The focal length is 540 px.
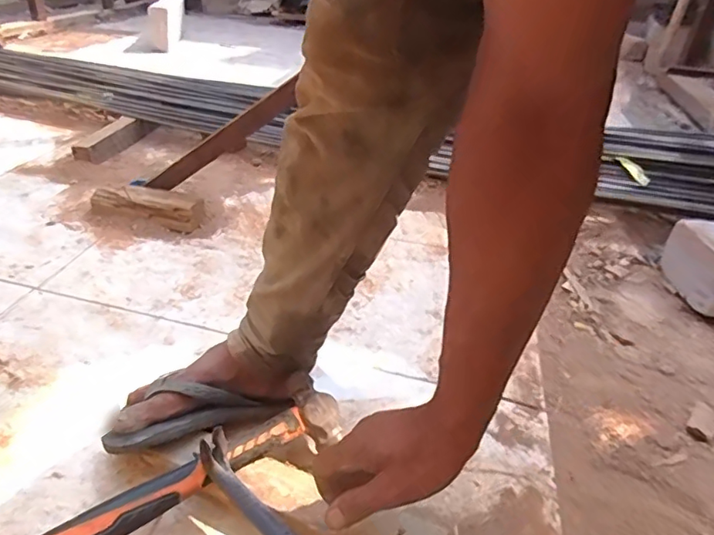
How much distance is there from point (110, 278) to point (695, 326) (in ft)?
3.21

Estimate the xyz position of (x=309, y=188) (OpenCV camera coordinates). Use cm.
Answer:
(-4.3, -6.8, 46.4)

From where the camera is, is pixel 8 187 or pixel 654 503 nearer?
pixel 654 503

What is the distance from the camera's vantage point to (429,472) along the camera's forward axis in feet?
1.38

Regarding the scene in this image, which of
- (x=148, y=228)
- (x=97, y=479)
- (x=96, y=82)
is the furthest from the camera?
(x=96, y=82)

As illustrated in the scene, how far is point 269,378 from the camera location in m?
0.63

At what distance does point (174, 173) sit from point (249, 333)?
55.6 cm

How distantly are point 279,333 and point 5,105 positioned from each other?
152.1 centimetres

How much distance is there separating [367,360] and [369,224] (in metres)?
0.35

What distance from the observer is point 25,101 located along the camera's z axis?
1569mm

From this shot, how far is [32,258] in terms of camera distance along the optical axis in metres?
0.89

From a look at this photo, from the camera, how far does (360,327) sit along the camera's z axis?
33.51 inches

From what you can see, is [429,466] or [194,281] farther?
[194,281]

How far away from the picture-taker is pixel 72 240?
3.145 feet

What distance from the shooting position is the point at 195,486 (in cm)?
50.6

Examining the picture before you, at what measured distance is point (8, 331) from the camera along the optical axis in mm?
719

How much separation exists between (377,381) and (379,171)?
1.272 ft

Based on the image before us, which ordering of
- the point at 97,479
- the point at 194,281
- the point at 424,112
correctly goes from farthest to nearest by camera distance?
the point at 194,281 → the point at 97,479 → the point at 424,112

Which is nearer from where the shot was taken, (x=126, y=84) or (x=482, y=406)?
(x=482, y=406)

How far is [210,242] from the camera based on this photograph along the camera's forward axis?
102.9 centimetres

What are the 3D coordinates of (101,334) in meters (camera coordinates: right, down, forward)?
(-0.380, 0.099, 0.751)

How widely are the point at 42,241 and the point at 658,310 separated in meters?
1.11

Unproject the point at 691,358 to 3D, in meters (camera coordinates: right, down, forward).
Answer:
(0.503, 0.140, 0.906)
